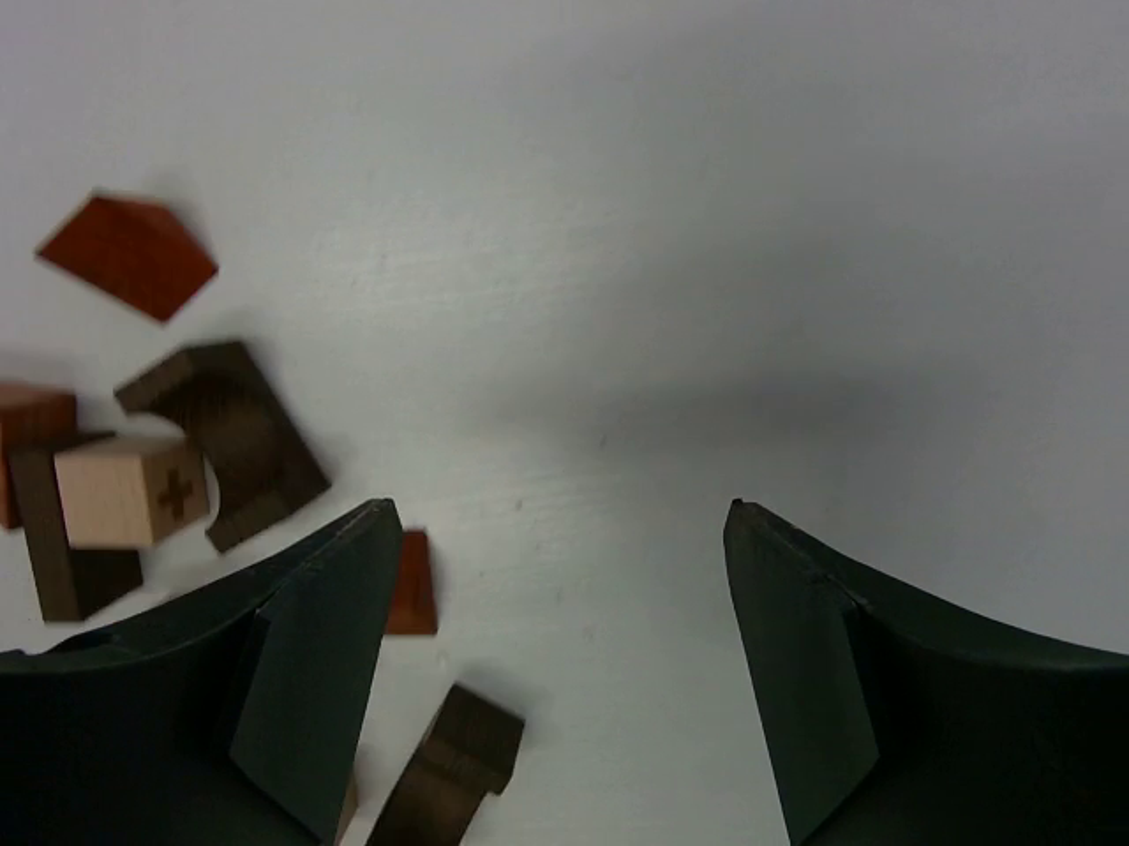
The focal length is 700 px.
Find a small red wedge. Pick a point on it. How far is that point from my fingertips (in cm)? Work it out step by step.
Where the fingertips would meet: pixel (558, 517), depth ~ 14.9 cm
Small red wedge: pixel (413, 582), depth ~ 22.7 cm
Forward = object depth - fingertip depth = 22.7 - 14.9 = 7.8 cm
Right of the fingertips ~ -4.7 cm
Down from the fingertips ~ 3.2 cm
Total distance = sqrt(forward**2 + right**2 + down**2) = sqrt(7.8**2 + (-4.7)**2 + 3.2**2) = 9.7 cm
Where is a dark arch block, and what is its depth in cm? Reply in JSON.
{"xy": [223, 432], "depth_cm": 22.2}
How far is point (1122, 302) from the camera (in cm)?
20.1
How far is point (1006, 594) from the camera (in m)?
0.221
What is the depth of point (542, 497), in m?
0.230
